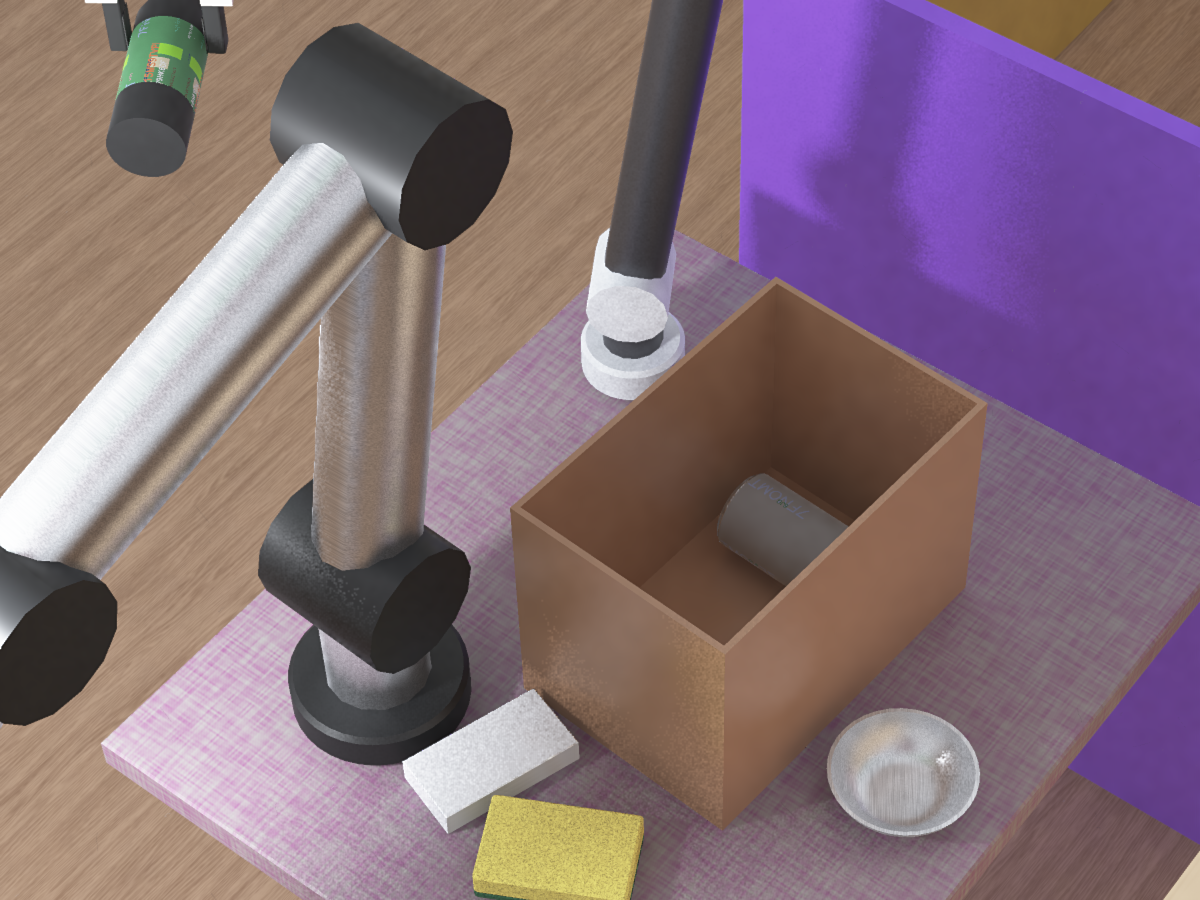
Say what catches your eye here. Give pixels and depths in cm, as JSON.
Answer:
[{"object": "bowl", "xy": [903, 772], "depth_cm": 210.9}]

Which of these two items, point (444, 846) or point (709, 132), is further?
point (709, 132)

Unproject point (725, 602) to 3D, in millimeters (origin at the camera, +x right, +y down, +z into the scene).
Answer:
(99, 120, 2219)

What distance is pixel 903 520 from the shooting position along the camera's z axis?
204.8 centimetres

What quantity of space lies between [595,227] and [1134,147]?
124.4cm

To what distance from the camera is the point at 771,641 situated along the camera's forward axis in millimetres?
1970

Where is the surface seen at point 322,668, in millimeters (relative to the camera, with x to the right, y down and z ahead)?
(-212, 167, 2147)

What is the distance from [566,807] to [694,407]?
32.0cm

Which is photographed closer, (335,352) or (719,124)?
(335,352)

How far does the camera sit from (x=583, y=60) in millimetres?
3634

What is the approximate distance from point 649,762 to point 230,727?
32.6 cm

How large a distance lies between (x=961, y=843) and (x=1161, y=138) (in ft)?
1.952

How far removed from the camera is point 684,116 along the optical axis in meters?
2.137

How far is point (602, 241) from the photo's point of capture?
231.8cm

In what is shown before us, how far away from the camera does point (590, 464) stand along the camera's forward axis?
2057mm

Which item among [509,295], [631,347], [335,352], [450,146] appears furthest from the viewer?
[509,295]

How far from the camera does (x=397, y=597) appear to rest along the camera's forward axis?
1.993 meters

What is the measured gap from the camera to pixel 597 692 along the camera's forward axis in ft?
6.853
